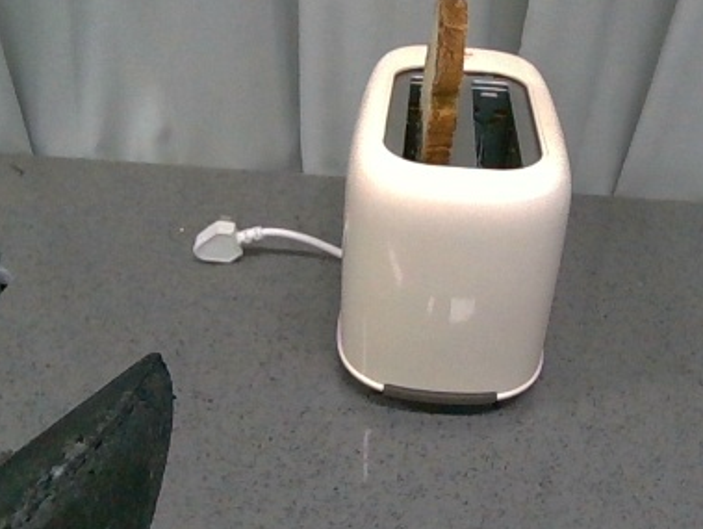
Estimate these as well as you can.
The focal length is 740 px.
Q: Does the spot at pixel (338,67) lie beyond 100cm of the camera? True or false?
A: False.
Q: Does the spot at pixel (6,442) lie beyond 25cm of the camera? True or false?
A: True.
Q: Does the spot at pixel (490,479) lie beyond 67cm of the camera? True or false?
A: False.
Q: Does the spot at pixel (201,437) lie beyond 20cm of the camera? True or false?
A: True.
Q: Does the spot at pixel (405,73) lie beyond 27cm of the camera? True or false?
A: True.
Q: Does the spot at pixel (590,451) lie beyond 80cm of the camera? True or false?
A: False.
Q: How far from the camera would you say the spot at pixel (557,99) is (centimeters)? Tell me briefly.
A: Approximately 64.4cm.
